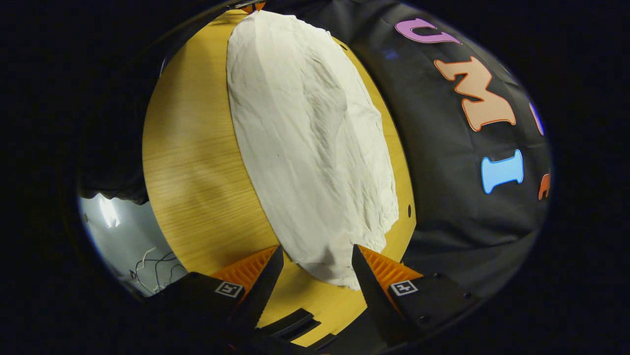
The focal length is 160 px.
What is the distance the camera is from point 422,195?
61.7 cm

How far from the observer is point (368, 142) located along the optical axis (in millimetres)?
329

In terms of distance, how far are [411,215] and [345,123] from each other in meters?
0.576

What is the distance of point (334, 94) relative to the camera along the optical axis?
22.4cm

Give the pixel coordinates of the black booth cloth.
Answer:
[457, 207]

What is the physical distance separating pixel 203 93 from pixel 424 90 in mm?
700

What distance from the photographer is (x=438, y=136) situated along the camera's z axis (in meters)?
0.465

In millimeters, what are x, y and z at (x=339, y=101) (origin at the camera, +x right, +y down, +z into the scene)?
(39, -148, 225)

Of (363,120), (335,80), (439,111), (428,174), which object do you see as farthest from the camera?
(428,174)

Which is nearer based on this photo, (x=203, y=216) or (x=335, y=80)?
(x=203, y=216)

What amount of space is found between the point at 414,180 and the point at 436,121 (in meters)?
0.321

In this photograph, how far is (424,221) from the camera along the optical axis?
651 millimetres

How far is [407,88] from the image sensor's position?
46.0cm

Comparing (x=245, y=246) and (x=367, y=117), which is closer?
(x=245, y=246)

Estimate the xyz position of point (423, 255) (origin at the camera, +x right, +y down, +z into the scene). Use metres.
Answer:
(0.647, 0.504, 0.690)

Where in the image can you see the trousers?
(310, 138)

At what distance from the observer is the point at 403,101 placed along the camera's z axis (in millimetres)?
505

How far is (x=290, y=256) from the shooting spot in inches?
6.00

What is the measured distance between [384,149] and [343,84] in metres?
0.228

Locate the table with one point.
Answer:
[197, 162]
